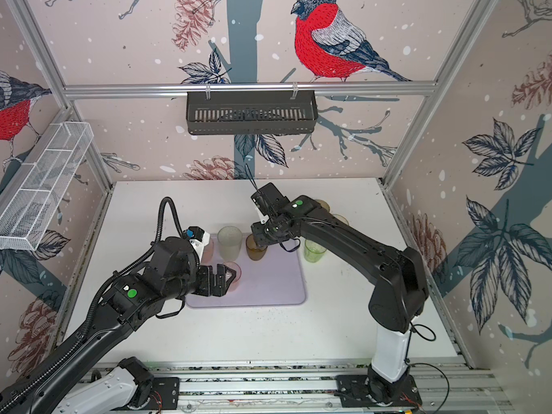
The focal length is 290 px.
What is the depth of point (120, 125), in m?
1.068
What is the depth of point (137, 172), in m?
1.230
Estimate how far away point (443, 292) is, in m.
0.948
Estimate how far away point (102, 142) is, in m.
1.116
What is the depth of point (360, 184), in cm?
122.6
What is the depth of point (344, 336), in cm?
83.8
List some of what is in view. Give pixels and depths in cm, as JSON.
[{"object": "aluminium frame top rail", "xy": [68, 87], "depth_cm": 93.7}, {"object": "black hanging wire basket", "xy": [206, 114], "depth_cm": 94.7}, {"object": "white wire mesh shelf", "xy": [21, 224], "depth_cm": 71.0}]
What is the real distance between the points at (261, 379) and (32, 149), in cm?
88.6
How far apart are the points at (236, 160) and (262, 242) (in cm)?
50.2
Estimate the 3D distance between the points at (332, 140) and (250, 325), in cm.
74.1
